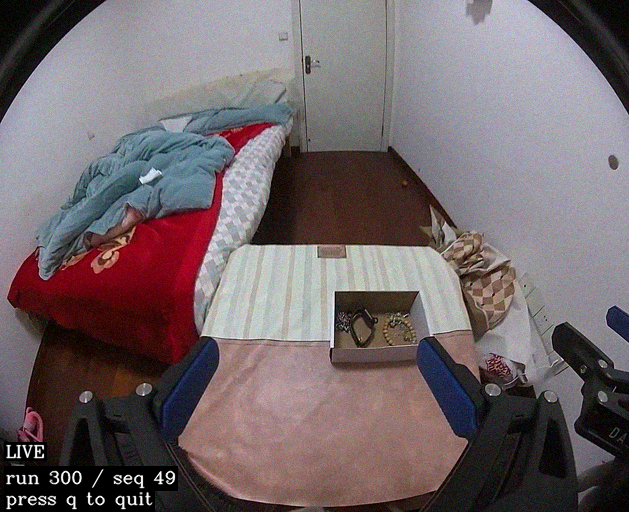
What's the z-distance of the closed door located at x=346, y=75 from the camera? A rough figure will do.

1723mm

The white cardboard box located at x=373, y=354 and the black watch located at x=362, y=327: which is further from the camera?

The black watch

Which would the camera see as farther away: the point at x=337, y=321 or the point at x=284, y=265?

The point at x=284, y=265

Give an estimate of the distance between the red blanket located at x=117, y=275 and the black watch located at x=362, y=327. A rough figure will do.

675mm

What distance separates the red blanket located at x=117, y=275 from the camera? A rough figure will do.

520mm

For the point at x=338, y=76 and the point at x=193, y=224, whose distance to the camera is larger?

The point at x=338, y=76

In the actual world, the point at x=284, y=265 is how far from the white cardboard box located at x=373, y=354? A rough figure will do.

319mm

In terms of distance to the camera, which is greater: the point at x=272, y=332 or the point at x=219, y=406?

The point at x=272, y=332

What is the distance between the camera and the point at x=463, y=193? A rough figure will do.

1179mm

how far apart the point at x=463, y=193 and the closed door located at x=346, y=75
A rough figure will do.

1587mm

